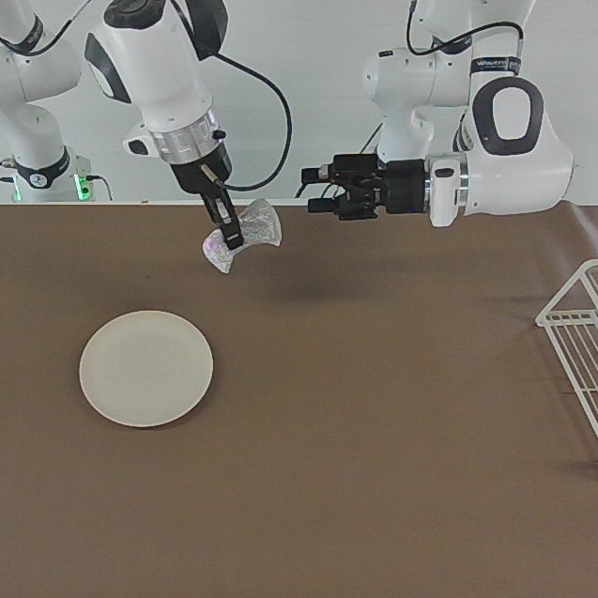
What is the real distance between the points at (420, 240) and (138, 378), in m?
0.645
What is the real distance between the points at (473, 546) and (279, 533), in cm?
28.3
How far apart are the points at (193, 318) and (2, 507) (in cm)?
44.6
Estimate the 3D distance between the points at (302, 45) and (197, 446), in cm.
122.0
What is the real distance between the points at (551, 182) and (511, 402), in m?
0.404
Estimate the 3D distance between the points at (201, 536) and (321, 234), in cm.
65.8
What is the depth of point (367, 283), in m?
1.131
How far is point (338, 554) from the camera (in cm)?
83.7
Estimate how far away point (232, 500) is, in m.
0.880
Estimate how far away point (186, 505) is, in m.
0.873
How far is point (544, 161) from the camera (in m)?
0.745
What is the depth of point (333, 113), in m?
1.813
